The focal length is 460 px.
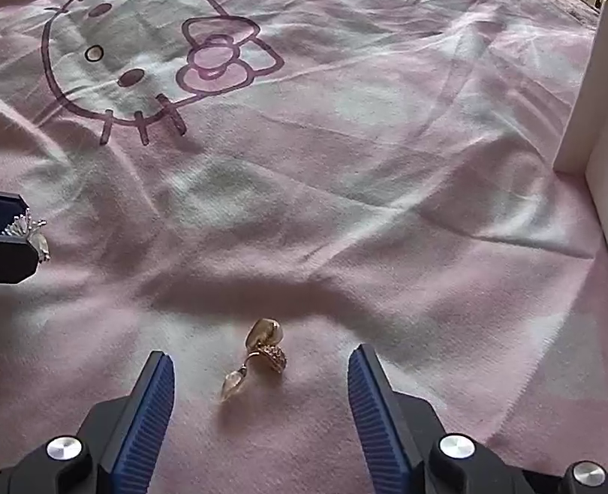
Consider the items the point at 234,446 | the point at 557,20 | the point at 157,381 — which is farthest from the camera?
the point at 557,20

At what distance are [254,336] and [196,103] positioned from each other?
12.6cm

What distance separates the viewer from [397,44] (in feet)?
0.866

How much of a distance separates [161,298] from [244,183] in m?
0.061

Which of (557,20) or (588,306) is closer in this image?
(588,306)

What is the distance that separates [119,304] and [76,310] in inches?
0.63

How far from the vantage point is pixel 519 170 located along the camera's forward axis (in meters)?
0.207

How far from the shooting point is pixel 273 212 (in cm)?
18.2

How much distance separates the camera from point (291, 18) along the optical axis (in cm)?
26.3

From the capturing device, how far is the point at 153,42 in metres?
0.239

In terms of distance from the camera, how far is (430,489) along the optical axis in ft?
0.237

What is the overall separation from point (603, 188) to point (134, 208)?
0.712 ft

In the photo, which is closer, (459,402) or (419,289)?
(459,402)

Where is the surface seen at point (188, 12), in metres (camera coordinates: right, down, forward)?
(-0.070, -0.146, 0.255)

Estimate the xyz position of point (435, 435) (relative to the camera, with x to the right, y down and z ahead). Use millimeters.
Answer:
(27, 38, 85)

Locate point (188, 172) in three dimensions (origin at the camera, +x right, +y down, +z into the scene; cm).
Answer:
(-4.9, -3.2, 19.1)

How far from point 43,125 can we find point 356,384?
19.2cm

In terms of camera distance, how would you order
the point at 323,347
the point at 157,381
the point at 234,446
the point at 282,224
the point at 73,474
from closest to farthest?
1. the point at 73,474
2. the point at 157,381
3. the point at 234,446
4. the point at 323,347
5. the point at 282,224

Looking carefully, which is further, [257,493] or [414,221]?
[414,221]

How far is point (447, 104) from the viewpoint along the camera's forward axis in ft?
0.754

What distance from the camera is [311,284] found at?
0.538ft

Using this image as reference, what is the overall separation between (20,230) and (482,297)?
167 mm

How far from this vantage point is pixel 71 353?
0.454ft
